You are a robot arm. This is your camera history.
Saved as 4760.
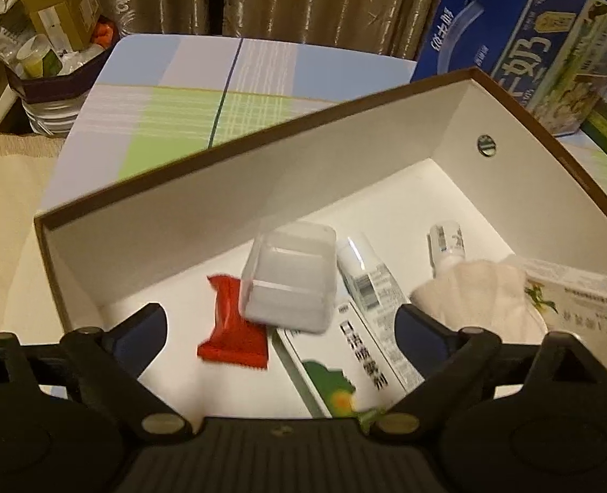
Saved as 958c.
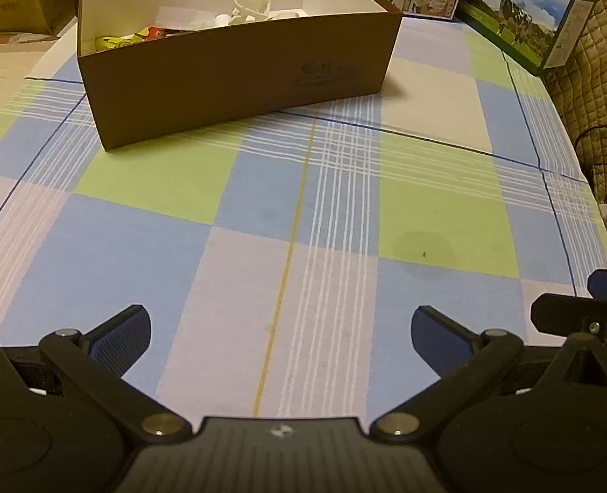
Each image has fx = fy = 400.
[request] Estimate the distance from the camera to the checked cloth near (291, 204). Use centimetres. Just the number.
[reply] 37.3
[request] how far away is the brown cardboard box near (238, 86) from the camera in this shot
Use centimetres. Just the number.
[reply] 38.5
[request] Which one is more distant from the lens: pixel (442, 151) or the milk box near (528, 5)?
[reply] milk box near (528, 5)
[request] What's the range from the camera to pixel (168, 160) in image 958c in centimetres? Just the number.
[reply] 38.2
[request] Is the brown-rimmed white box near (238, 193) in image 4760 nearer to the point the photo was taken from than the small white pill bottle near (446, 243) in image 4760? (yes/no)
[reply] yes
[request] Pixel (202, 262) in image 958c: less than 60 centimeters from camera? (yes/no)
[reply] yes
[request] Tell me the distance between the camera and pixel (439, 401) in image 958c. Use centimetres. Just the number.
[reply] 7.0
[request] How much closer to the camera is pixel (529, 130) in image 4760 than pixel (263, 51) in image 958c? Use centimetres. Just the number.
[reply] 7.7
